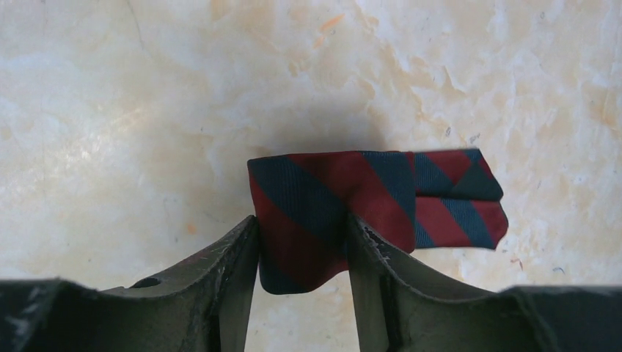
Q1. right of the claw: the long narrow necktie at column 424, row 196? Answer yes or no.
A1. yes

Q2. How far in the gripper's pointing direction does the long narrow necktie at column 424, row 196 lie beyond the fingertips, in cm? Leave out the unit.
A2. 4.4

